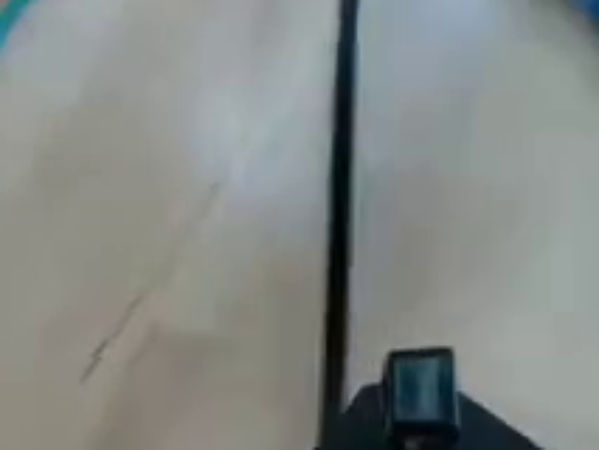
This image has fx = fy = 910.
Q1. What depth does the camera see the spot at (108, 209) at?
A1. approx. 192 millimeters

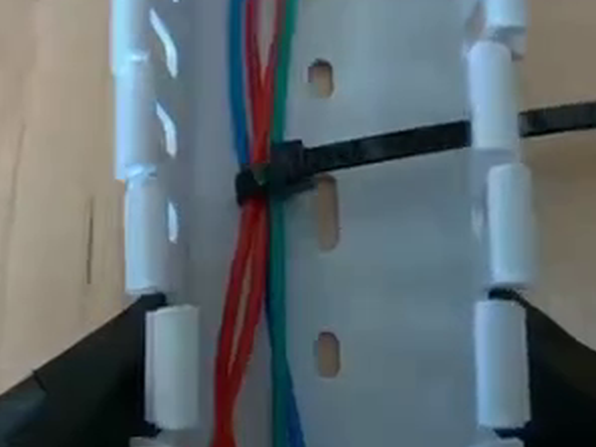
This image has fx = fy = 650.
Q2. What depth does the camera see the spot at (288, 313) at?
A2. approx. 116 millimeters

